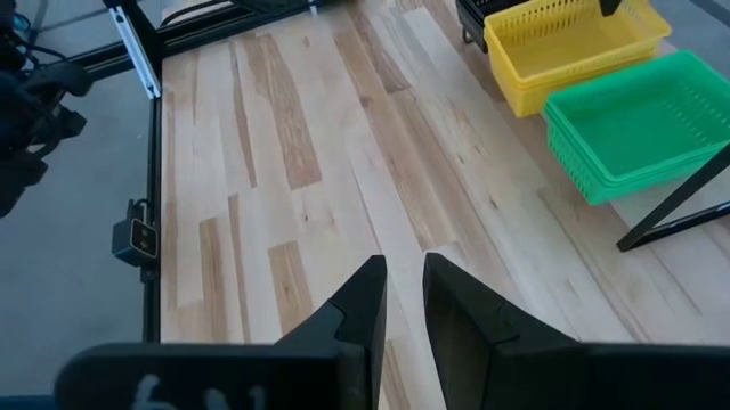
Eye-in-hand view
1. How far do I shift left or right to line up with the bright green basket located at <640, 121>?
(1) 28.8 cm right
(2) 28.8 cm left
(1) 28.8 cm right
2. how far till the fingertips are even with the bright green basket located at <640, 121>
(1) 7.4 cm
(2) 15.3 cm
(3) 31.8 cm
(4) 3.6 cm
(3) 31.8 cm
